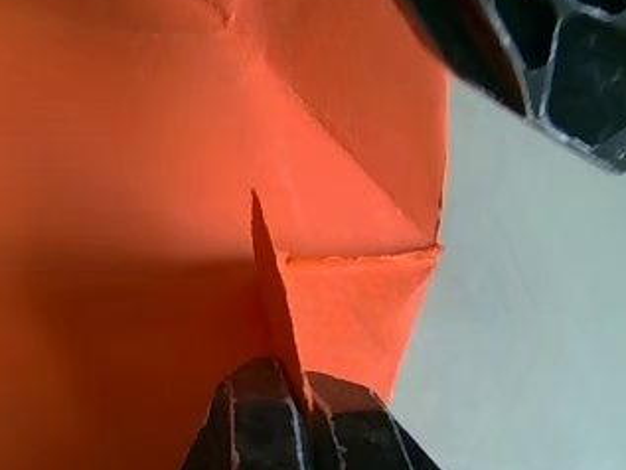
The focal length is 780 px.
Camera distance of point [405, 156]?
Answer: 5.9 in
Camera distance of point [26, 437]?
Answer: 3.5 in
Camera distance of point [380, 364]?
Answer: 4.9 in
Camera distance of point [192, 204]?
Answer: 4.7 in
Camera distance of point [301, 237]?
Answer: 5.1 in
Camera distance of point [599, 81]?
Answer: 3.7 in
